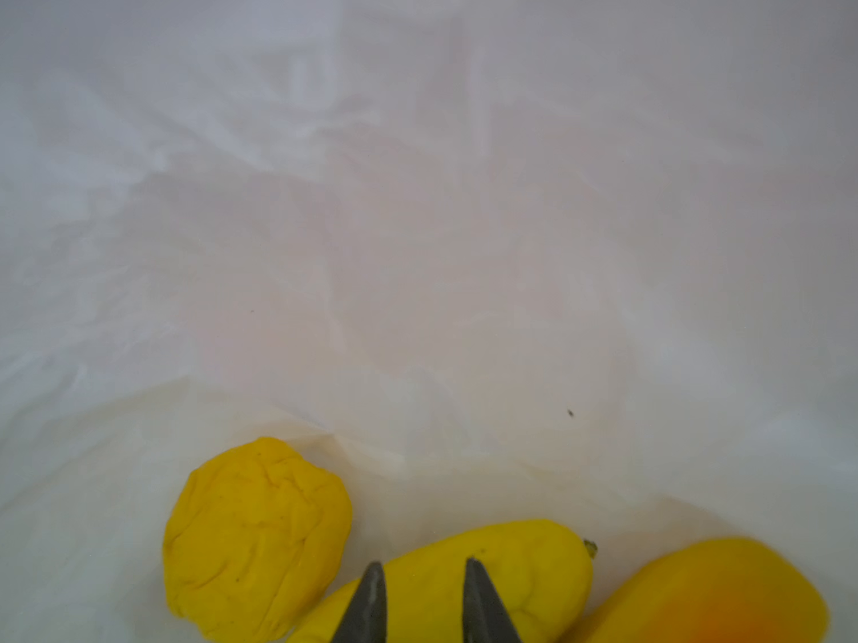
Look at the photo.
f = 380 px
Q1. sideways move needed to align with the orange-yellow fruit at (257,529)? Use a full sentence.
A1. Measured left/right from the fingertips, the orange-yellow fruit at (257,529) sits 6.2 cm to the left.

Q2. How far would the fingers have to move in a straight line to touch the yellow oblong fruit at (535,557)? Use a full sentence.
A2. From the fingertips, the distance to the yellow oblong fruit at (535,557) comes to 8.3 cm.

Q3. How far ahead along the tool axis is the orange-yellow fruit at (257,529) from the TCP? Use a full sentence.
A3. The forward distance from the fingertips along the gripper's pointing direction to the orange-yellow fruit at (257,529) is 3.6 cm.

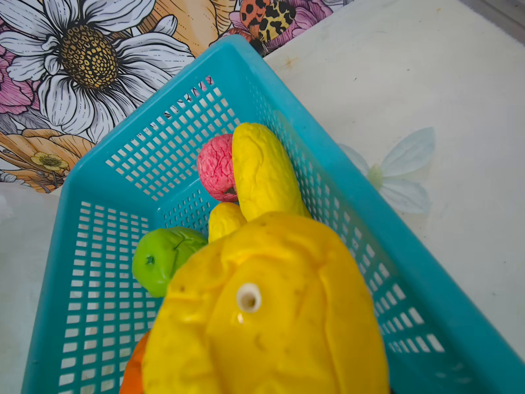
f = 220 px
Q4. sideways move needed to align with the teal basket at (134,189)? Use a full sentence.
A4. Measured left/right from the fingertips, the teal basket at (134,189) sits 19.0 cm to the left.

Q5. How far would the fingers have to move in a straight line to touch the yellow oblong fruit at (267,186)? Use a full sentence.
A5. From the fingertips, the distance to the yellow oblong fruit at (267,186) comes to 9.1 cm.

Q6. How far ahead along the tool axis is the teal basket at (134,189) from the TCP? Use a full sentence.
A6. The forward distance from the fingertips along the gripper's pointing direction to the teal basket at (134,189) is 21.9 cm.

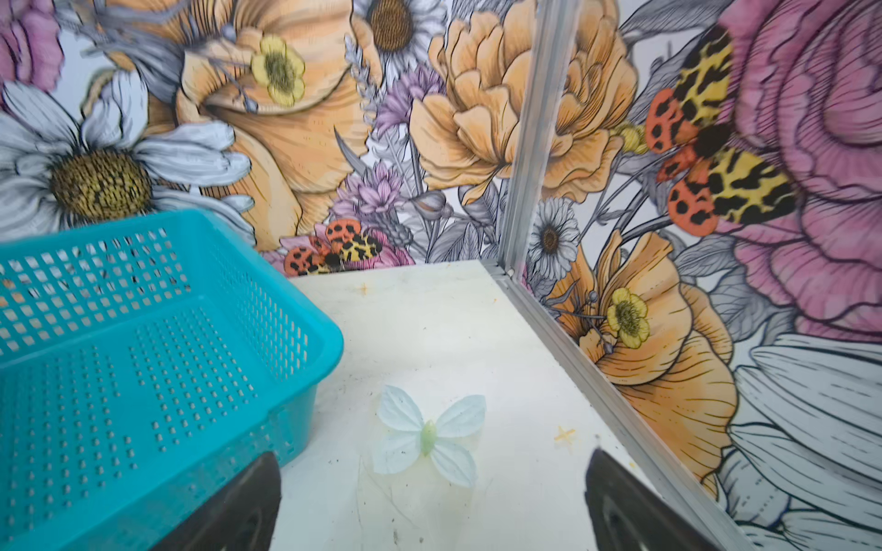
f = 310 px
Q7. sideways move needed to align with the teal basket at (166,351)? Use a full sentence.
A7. Measured left/right from the fingertips, the teal basket at (166,351) sits 29.5 cm to the left.

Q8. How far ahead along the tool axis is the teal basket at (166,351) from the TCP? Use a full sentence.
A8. The forward distance from the fingertips along the gripper's pointing direction to the teal basket at (166,351) is 21.0 cm.

